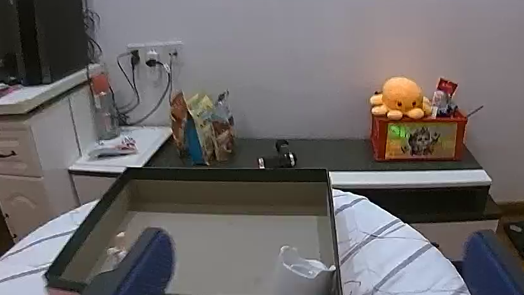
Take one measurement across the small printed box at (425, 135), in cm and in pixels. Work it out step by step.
Real size ≈ 33.4 cm
Opposite edges: (370, 135), (463, 135)
Size in the image = 463 - 370 = 93 px
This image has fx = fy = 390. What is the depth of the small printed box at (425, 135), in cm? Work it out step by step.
Depth = focal length × real size / size in the image = 390 × 33.4 / 93 = 140.1 cm
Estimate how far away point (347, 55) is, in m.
1.445
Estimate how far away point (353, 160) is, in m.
1.362
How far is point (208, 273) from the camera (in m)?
0.385
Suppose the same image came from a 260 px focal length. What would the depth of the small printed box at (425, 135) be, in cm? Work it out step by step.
Depth = focal length × real size / size in the image = 260 × 33.4 / 93 = 93.4 cm
